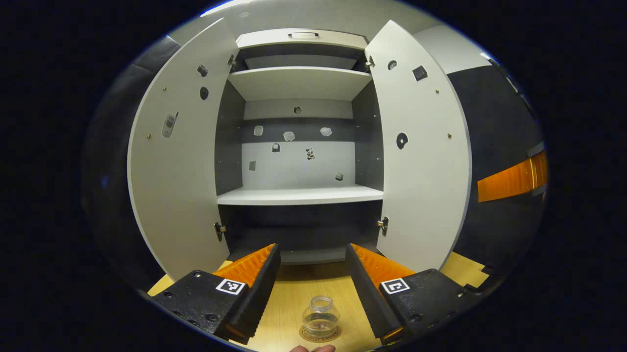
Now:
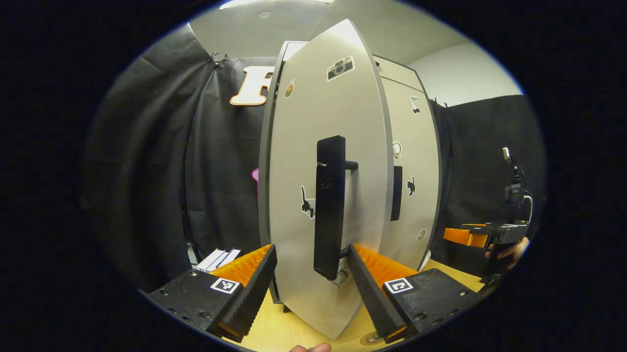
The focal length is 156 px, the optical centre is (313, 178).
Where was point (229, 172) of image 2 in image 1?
hidden
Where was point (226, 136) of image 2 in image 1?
hidden
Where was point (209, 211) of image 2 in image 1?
hidden
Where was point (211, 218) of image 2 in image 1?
hidden
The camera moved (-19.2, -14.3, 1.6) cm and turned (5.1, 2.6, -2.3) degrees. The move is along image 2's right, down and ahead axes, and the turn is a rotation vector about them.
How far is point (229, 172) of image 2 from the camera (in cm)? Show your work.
Match in image 1: hidden, so can't triangulate
Depth by eye ≈ 63.6 cm
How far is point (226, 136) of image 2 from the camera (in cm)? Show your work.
Match in image 1: hidden, so can't triangulate
Depth by eye ≈ 61.8 cm
